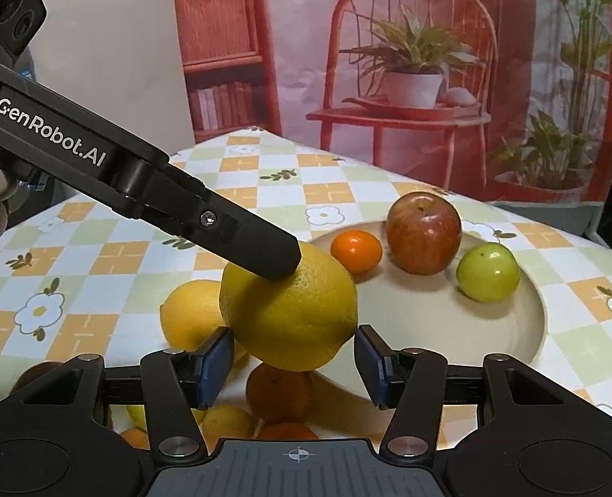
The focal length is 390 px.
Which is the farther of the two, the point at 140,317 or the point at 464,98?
the point at 464,98

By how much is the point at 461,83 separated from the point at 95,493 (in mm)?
979

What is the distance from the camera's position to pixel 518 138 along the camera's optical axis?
0.895 metres

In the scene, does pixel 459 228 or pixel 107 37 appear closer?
pixel 459 228

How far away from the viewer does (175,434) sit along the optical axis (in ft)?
0.201

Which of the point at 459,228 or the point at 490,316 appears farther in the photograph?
the point at 459,228

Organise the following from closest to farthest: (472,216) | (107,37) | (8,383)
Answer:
1. (8,383)
2. (472,216)
3. (107,37)

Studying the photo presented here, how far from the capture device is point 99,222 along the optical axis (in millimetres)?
422

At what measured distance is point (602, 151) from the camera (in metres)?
0.890

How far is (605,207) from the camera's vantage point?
1.034m

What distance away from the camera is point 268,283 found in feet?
0.455

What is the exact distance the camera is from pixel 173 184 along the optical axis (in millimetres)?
105

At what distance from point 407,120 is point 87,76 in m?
1.019

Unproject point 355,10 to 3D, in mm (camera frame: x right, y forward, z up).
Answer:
(112, 733, 519)

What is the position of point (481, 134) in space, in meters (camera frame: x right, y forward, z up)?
(0.450, 0.893, 0.290)

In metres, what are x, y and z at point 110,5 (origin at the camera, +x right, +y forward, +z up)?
(-0.608, 0.931, 0.763)

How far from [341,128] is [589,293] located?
719mm

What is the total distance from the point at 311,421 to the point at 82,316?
8.43 inches

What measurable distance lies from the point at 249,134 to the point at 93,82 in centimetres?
80.7

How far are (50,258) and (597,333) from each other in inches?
20.96

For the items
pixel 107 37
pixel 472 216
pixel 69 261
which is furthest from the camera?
pixel 107 37

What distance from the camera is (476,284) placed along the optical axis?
265 millimetres

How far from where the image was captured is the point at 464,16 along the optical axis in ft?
2.386
